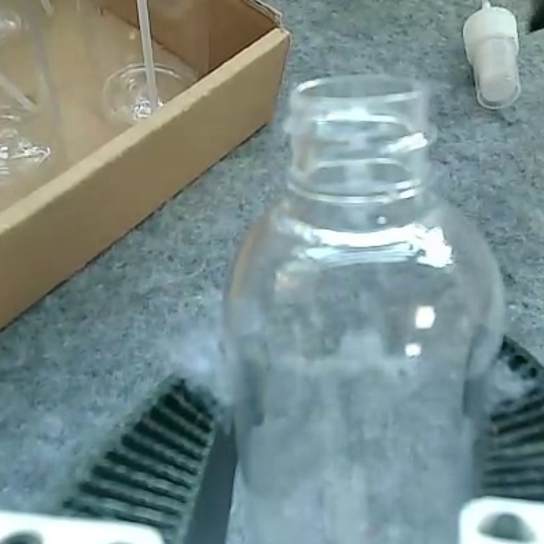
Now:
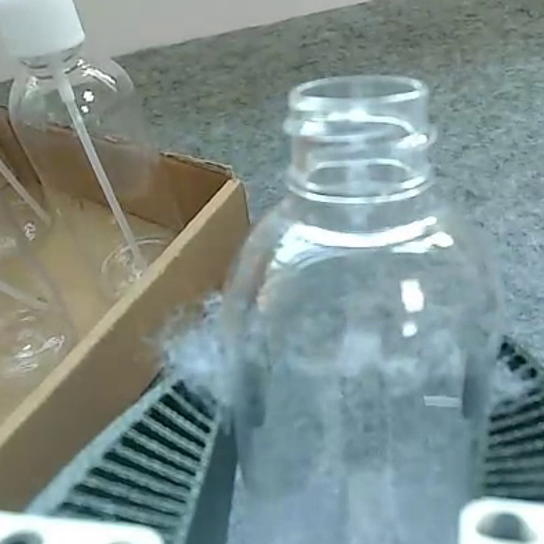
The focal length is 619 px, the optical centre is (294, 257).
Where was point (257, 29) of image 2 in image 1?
out of view
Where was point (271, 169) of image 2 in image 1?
[307, 32]
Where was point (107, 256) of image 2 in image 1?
[114, 73]
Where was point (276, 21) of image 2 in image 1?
out of view
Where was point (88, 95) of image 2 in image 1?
out of view
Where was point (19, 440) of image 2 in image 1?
out of view
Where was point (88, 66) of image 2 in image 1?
out of view
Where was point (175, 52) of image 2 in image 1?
out of view
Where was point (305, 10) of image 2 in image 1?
out of view
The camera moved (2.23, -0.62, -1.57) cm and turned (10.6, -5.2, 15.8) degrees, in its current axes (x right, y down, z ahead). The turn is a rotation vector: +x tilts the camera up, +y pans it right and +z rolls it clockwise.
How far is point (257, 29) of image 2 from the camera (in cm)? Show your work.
Match in image 1: out of view, so can't triangulate
Depth by eye: about 40.9 cm
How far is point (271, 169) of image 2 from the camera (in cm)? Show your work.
Match in image 1: (307, 32)
Lens distortion: small
Corrected for the turn = (307, 32) rotated by (-10.6, 5.2, -15.8) degrees = (317, 150)
Shift in x = 317 - 271 = 46 px
Pixels from centre = 317 - 294 = 23 px
Depth = (focal length * move right - pixels from centre * move ahead) / shift = (619 * 2.23 - 23 * (-1.57)) / 46 = (1380.37 - (-36.11)) / 46 = 1416.48 / 46 = 30.8 cm
